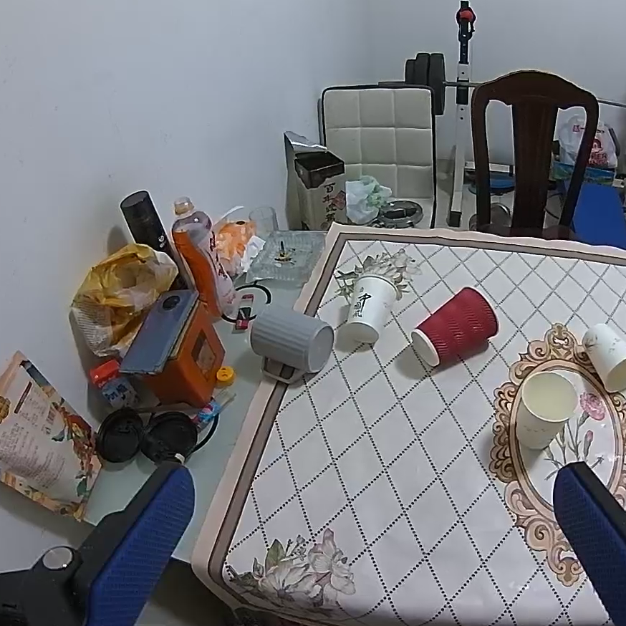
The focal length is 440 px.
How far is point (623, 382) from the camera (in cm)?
56.6
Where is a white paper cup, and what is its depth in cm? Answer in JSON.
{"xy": [548, 398], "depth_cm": 48.8}
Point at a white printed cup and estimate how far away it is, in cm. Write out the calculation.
Pixel: (373, 298)
Edges: (361, 343), (380, 276)
Size in pixels = sqrt((380 - 361)^2 + (343 - 276)^2) = 70 px
True size ≈ 10.8 cm
Distance = focal length * true size / size in pixels = 440 * 10.8 / 70 = 67.9 cm
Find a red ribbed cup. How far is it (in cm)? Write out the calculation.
Pixel: (460, 326)
Edges: (422, 359), (489, 303)
Size in pixels = sqrt((489 - 422)^2 + (359 - 303)^2) = 87 px
True size ≈ 12.5 cm
Distance = focal length * true size / size in pixels = 440 * 12.5 / 87 = 63.2 cm
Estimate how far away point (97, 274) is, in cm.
54.5
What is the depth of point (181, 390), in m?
0.592
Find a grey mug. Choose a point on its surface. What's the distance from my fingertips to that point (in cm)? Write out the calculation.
Where the fingertips would meet: pixel (369, 448), depth ≈ 13.1 cm
Grey mug: pixel (294, 343), depth ≈ 60.6 cm
Ahead = object depth - fingertip depth = 60.6 - 13.1 = 47.5 cm
Right of the fingertips ≈ -10.6 cm
Down from the fingertips ≈ -2.2 cm
Straight-line distance = sqrt(ahead^2 + right^2 + down^2) = sqrt(47.5^2 + (-10.6)^2 + (-2.2)^2) = 48.7 cm
